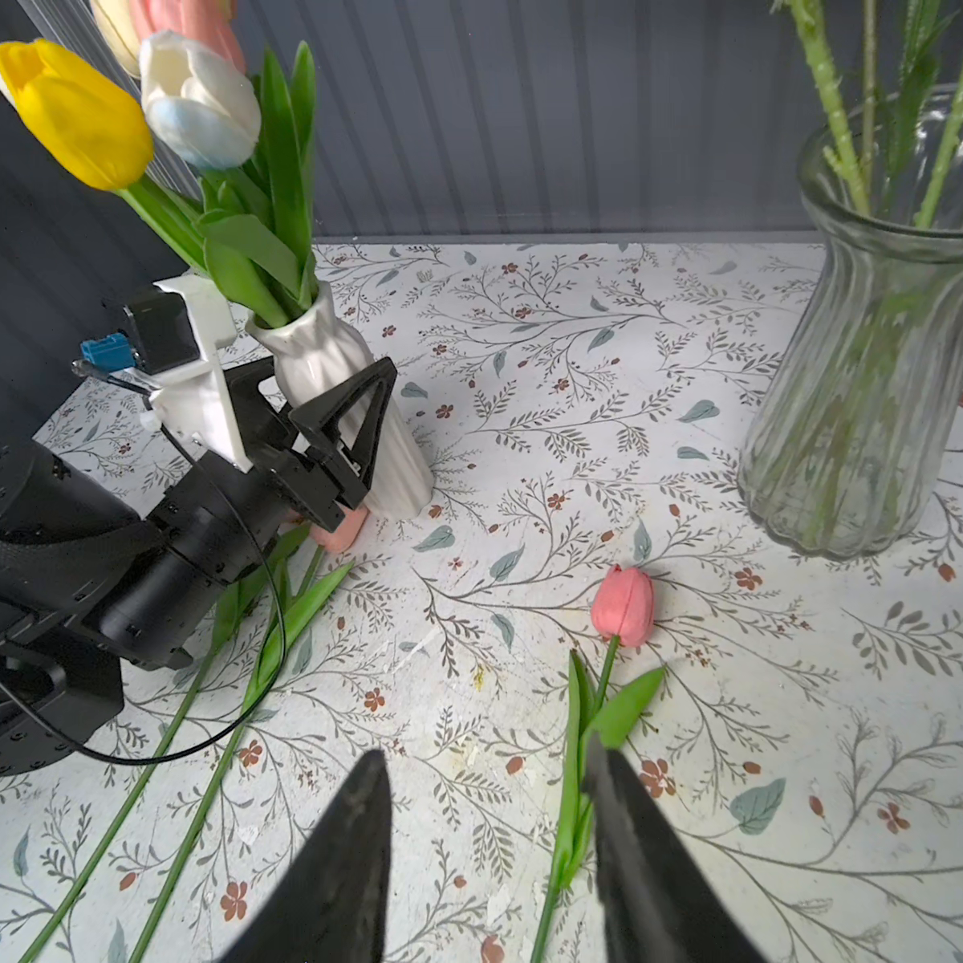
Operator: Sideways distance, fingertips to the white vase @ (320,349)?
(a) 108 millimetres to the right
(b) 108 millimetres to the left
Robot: b
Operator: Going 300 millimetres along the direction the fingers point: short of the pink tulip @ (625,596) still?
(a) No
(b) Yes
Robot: a
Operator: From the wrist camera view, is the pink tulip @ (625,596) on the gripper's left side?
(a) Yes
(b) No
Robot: b
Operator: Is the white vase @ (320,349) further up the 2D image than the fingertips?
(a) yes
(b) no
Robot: a
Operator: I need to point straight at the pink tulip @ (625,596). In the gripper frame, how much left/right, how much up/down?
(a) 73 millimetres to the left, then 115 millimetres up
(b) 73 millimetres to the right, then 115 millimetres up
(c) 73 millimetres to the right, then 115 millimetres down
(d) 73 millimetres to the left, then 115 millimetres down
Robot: c
